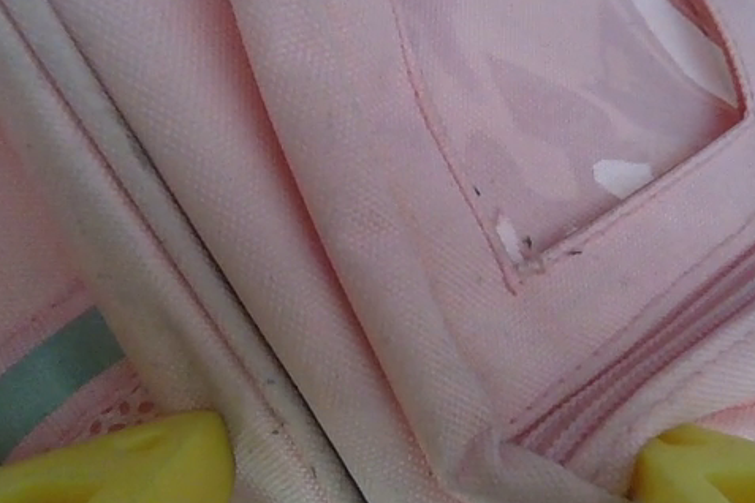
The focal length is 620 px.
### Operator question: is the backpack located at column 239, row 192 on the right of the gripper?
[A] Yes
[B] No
[B]

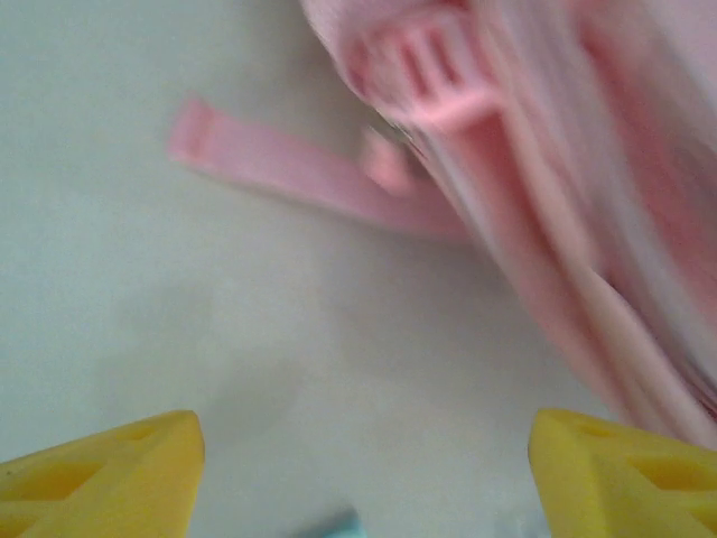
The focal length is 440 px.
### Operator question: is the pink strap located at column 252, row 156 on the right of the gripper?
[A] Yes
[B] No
[B]

